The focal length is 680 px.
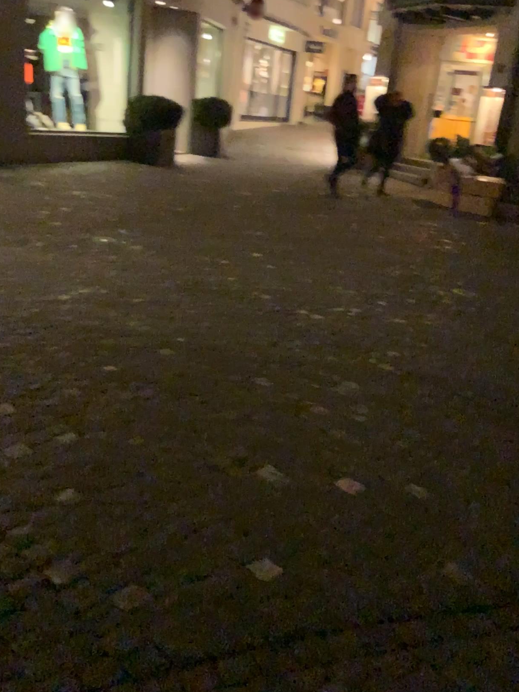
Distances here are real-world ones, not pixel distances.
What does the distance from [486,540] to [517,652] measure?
53 centimetres

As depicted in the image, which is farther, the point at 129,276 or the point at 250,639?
the point at 129,276

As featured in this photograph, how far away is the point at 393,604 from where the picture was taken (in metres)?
2.05

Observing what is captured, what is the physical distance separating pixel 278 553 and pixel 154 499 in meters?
0.49

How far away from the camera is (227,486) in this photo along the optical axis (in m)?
2.51

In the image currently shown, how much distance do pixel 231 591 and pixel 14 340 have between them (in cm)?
212

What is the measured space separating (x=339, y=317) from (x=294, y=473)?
6.77 feet

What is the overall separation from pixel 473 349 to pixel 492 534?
2.02 m

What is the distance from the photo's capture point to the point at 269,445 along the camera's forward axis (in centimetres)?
284

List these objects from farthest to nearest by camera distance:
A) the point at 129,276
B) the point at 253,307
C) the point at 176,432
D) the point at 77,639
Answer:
1. the point at 129,276
2. the point at 253,307
3. the point at 176,432
4. the point at 77,639

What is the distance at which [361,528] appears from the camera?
7.82ft

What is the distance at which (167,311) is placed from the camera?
4.30 m

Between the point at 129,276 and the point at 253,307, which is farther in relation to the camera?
the point at 129,276

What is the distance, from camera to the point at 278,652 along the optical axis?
181 cm

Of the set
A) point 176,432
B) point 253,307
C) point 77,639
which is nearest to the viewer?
point 77,639

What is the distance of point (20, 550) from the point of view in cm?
207

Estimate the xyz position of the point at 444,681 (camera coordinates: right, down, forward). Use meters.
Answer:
(0.48, 0.87, 1.77)

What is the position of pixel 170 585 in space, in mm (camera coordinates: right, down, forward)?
(-259, 697, 1999)

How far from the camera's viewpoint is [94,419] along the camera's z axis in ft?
9.42

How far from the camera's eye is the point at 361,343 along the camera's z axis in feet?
13.6

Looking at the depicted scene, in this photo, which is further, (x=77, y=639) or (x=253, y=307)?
(x=253, y=307)

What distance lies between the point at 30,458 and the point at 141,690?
113 centimetres

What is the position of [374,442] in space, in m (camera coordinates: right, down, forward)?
(0.50, 0.42, 2.98)
